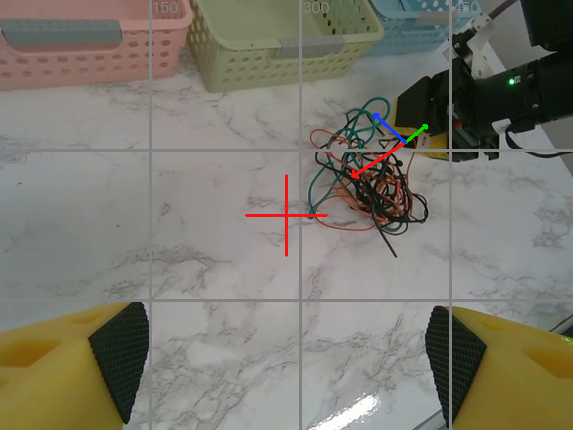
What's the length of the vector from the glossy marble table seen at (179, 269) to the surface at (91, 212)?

0.090 m.

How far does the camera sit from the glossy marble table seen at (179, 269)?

0.311 m.

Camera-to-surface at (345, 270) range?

0.367 m.

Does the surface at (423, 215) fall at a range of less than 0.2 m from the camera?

Nope.

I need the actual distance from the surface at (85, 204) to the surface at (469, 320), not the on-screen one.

0.313 m.

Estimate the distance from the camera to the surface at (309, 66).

0.409 m.

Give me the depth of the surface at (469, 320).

0.080 m.

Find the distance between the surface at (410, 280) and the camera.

0.391 m.

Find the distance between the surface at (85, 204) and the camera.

0.303 m.

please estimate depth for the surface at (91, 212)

0.303 m.

